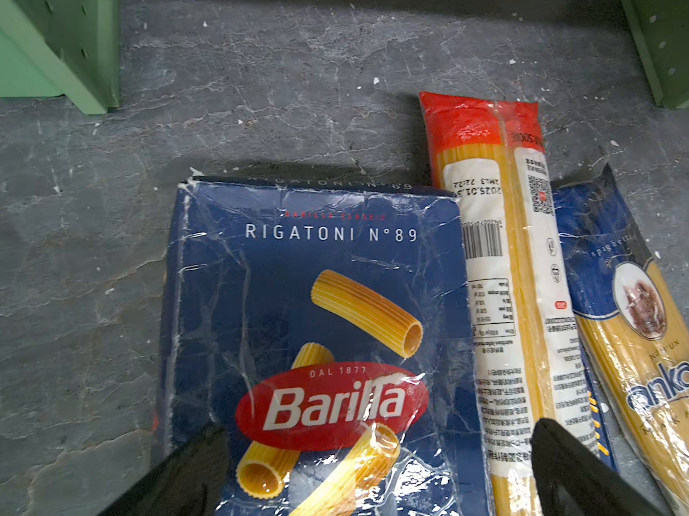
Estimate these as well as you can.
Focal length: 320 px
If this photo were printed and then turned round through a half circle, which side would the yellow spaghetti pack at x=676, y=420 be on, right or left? left
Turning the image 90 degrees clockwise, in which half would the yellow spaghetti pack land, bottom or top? bottom
